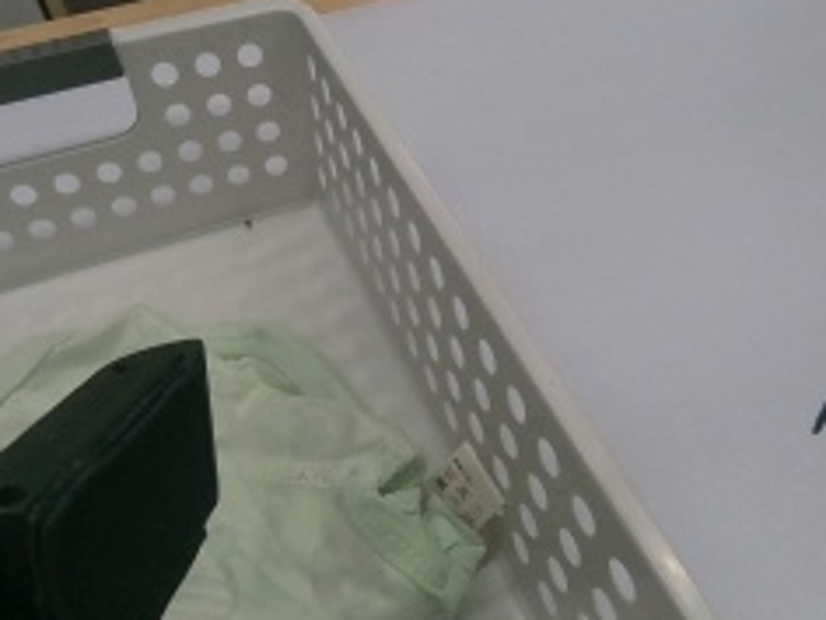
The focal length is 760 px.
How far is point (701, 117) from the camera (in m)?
0.35
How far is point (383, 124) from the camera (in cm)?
21.7
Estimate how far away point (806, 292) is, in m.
0.29
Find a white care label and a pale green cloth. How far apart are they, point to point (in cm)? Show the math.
White care label: pixel (460, 481), depth ≈ 21.1 cm
Pale green cloth: pixel (337, 562), depth ≈ 19.2 cm
Difference across the image ≈ 3.5 cm
Depth difference = 21.1 - 19.2 = 1.9 cm
Distance = sqrt(difference across the image^2 + depth difference^2) = sqrt(3.5^2 + 1.9^2) = 4.0 cm
